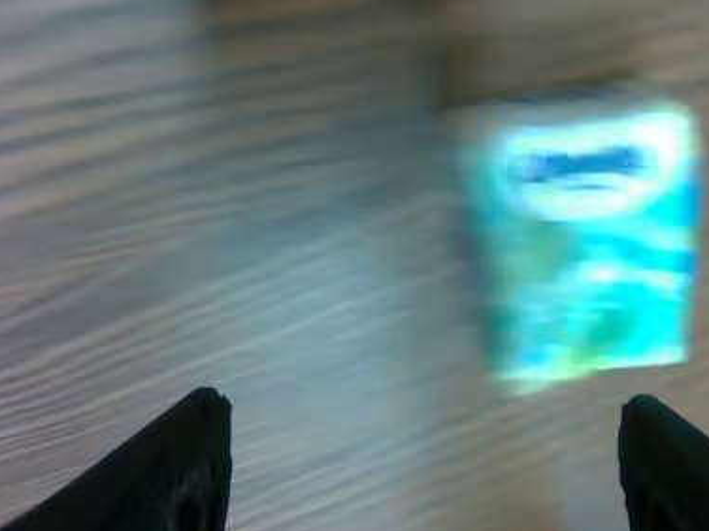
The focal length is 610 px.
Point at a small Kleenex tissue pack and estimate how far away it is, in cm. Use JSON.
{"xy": [579, 155], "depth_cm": 14.7}
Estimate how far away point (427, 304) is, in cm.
17.6
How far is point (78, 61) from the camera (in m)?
0.126
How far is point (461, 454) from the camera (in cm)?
21.0
